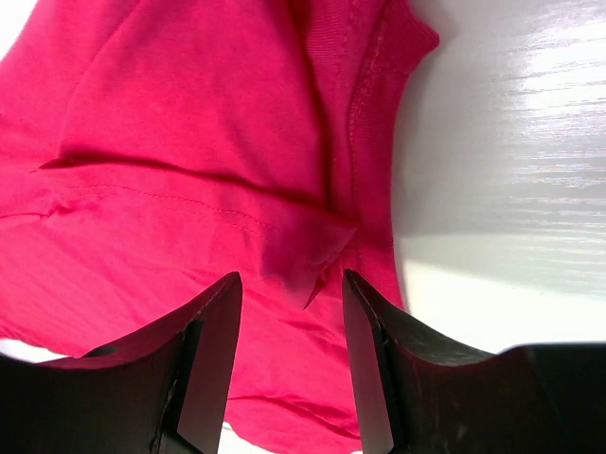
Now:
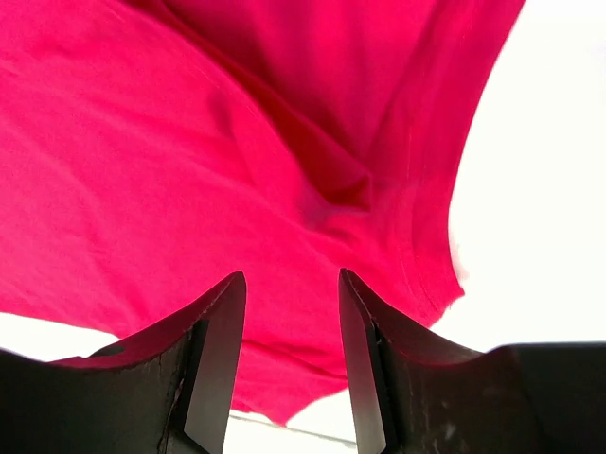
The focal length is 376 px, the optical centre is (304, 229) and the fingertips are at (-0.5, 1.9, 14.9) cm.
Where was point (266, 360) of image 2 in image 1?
[294, 417]
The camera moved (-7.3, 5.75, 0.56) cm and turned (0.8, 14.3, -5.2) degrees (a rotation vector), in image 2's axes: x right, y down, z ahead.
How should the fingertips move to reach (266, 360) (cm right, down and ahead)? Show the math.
Match in image 1: (294, 417)
Lens distortion: small
With the camera's turn undone = (294, 417) rotated by (-0.8, -14.3, 5.2) degrees = (179, 426)
Shift in x = 179 − 266 = -87 px
Pixels from centre = 179 − 304 = -125 px
Depth = (focal length × move right − pixels from centre × move ahead) ÷ shift = (376 × (-7.3) − (-125) × 0.56) ÷ (-87) = (-2744.8 − (-70)) ÷ (-87) = -2674.8 ÷ (-87) = 30.7 cm
Right of the camera = (x − centre x) × depth ÷ focal length = (266 − 304) × 30.7 ÷ 376 = -3.1 cm
Down from the camera = (y − centre y) × depth ÷ focal length = (360 − 229) × 30.7 ÷ 376 = 10.7 cm
From the fingertips = (right, down, depth) − fingertips = (-3.1, 10.7, 30.7) − (-0.5, 1.9, 14.9) = (-2.6, 8.8, 15.8) cm
Between the fingers? no
